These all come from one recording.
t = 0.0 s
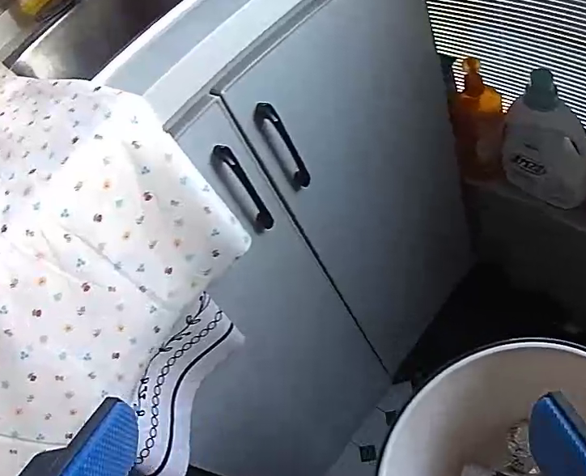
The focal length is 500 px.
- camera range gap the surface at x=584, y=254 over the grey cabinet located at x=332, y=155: 7.8 inches
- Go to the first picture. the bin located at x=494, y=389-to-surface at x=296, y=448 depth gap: 16.2 inches
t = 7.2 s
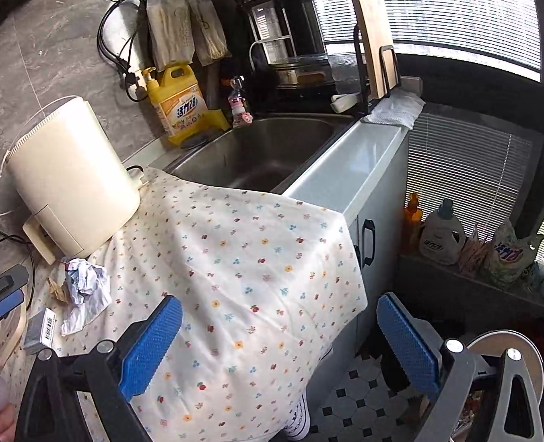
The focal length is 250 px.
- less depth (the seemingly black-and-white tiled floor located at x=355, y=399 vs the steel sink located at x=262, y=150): the steel sink
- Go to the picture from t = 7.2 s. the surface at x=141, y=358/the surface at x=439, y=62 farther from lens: the surface at x=439, y=62
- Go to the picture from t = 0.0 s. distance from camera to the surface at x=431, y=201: 32.1 inches
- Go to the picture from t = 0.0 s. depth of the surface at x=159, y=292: 16.9 inches
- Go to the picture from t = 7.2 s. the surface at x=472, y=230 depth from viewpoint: 25.5 inches
